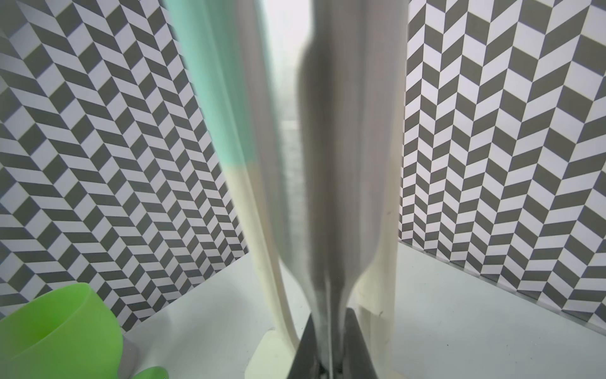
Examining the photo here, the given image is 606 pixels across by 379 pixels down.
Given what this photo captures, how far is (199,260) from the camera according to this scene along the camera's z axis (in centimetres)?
51.3

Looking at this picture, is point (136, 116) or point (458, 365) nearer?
point (458, 365)

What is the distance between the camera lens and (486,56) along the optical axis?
24.9 centimetres

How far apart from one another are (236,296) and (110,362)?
18.7 centimetres

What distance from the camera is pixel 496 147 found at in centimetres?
27.9

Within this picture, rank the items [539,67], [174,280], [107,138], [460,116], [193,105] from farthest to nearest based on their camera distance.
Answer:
[174,280], [193,105], [107,138], [460,116], [539,67]

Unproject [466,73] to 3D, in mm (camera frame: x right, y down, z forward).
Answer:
(195, -145, 268)

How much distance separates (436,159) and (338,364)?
350 millimetres

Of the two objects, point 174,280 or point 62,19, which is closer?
point 62,19

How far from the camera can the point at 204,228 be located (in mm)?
501

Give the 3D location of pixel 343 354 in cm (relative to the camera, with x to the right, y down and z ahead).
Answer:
(1.0, 4.8, 6.8)

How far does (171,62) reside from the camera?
0.380 m

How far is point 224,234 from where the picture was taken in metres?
0.538

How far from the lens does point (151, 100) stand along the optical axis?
374 millimetres

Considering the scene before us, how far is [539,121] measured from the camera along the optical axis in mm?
241

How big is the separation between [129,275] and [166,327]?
5.31 inches

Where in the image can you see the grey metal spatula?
[335, 164]

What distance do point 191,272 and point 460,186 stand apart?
1.905 ft
